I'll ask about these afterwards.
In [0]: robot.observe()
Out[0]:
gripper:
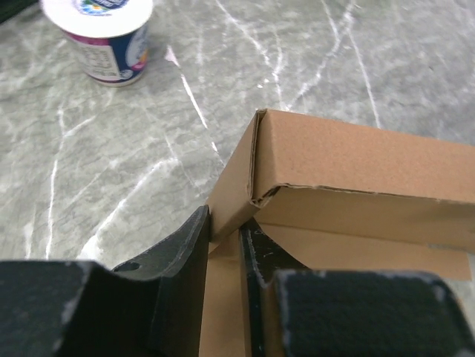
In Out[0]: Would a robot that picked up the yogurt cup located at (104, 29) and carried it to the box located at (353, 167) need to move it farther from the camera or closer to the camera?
closer
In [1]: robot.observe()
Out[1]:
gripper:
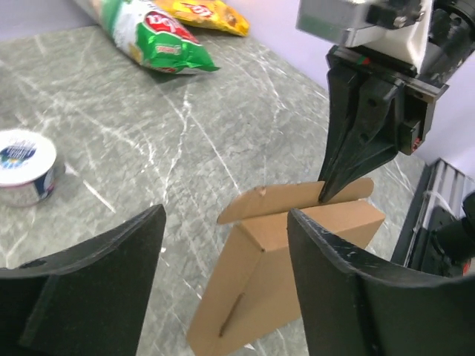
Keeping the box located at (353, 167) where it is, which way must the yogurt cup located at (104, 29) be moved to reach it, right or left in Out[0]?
right
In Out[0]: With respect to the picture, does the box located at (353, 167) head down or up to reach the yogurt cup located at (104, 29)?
up
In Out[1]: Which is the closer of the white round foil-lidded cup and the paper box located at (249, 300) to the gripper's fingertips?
the paper box
